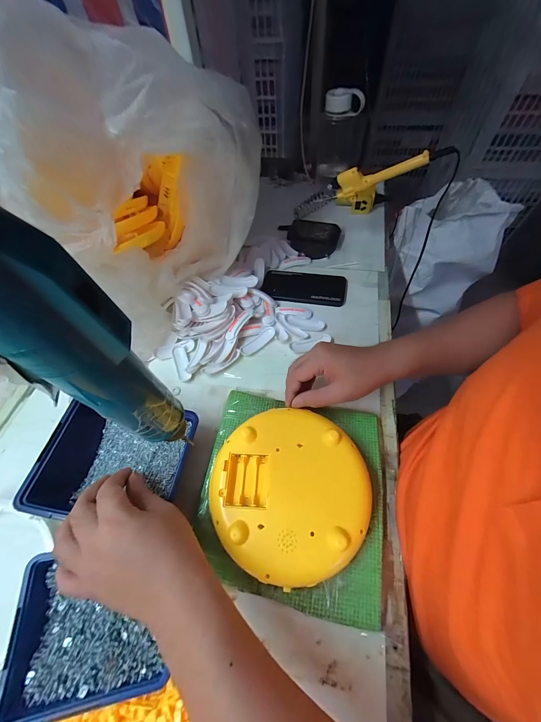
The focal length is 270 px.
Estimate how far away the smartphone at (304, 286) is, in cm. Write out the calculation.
Edge pixels: (262, 283), (346, 292)
Actual span parallel to the image plane ≈ 16.5 cm
Apparent span = √((346 - 262)² + (292 - 283)²) = 84 px
Depth = focal length · actual span / apparent span = 270 · 16.5 / 84 = 53.0 cm
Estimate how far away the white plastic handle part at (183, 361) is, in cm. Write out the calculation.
Edge pixels: (176, 345), (187, 382)
Actual span parallel to the image plane ≈ 6.4 cm
Apparent span = √((187 - 176)² + (382 - 345)²) = 39 px
Depth = focal length · actual span / apparent span = 270 · 6.4 / 39 = 44.3 cm
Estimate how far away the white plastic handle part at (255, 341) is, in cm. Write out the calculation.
Edge pixels: (241, 353), (275, 329)
Actual span parallel to the image plane ≈ 7.2 cm
Apparent span = √((275 - 241)² + (353 - 329)²) = 42 px
Depth = focal length · actual span / apparent span = 270 · 7.2 / 42 = 46.3 cm
